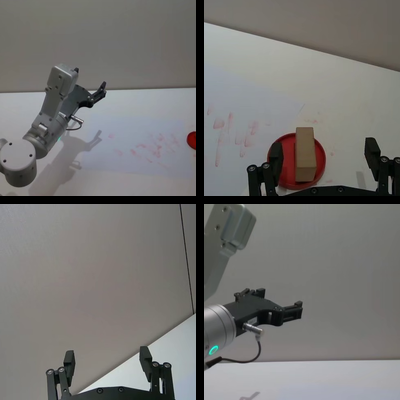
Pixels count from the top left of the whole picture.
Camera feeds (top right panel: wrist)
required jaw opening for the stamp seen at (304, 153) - 0.019 metres.
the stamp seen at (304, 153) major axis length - 0.053 metres.
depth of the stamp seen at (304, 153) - 0.189 metres.
